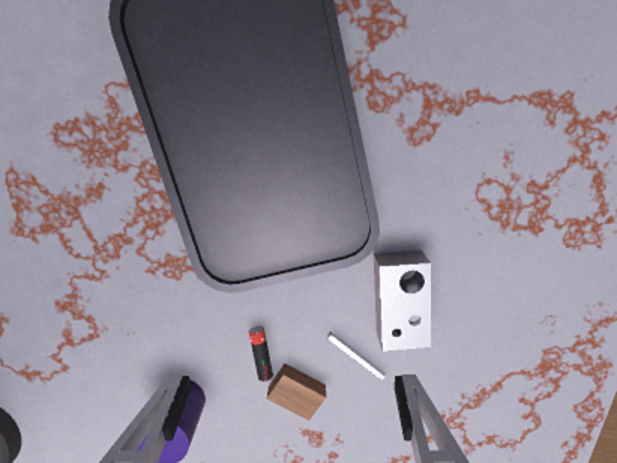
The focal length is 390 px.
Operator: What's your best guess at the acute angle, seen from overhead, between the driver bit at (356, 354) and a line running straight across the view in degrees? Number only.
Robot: 41
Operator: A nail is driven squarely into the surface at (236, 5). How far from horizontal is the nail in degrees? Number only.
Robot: 90
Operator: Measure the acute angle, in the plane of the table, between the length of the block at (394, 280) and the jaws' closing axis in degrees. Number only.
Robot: 86
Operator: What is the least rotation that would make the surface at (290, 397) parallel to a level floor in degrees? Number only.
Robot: 0
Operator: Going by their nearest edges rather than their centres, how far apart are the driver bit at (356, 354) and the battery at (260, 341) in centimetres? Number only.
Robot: 5.5
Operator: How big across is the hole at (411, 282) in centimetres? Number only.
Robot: 2.2
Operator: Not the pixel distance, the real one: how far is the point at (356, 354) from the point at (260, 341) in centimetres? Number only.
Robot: 9.1
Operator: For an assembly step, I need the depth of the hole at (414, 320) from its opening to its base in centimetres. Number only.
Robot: 0.7
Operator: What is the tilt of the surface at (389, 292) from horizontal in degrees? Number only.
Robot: 0
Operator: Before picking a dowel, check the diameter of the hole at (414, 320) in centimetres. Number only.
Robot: 1.1
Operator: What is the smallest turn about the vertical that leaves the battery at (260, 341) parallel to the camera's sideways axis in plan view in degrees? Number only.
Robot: 82
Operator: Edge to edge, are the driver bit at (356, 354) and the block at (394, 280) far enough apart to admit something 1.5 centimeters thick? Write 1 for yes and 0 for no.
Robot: 1
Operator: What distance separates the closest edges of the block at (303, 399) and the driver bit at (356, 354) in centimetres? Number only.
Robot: 4.1
